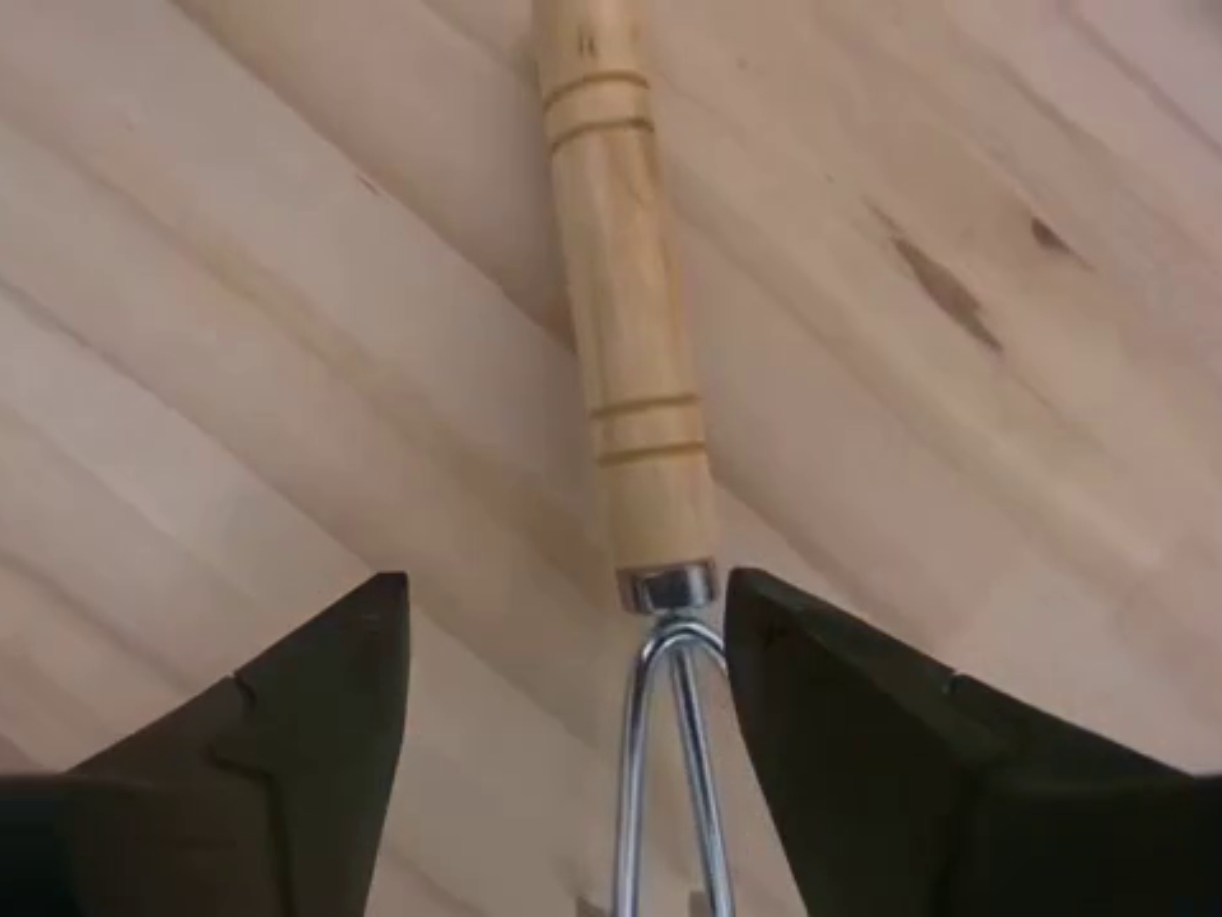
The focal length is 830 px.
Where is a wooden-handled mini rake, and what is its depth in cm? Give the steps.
Position in the image: (625, 304)
Opposite edges: (597, 461), (706, 451)
Size in the image = √((706 − 597)² + (461 − 451)²) = 109 px
Actual size ≈ 1.6 cm
Distance from the camera = focal length × actual size / size in the image = 830 × 1.6 / 109 = 12.2 cm
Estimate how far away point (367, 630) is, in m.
0.08
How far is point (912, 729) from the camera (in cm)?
6.7
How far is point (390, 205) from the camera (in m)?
0.14
